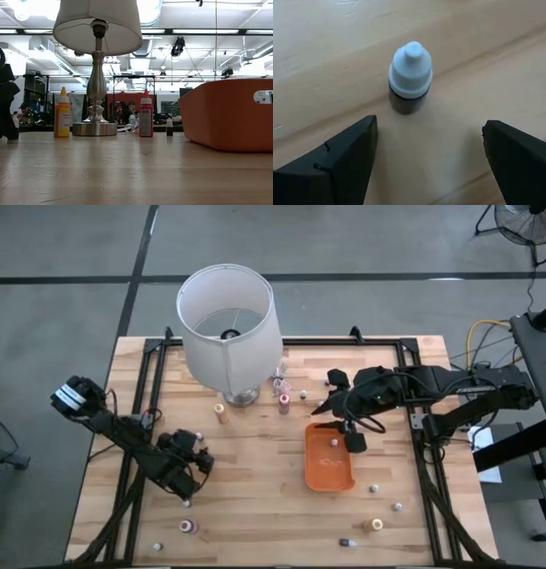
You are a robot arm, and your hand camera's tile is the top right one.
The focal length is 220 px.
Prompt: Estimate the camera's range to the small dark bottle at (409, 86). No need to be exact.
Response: 8 cm

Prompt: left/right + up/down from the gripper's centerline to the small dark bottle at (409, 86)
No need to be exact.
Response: left 1 cm, up 3 cm

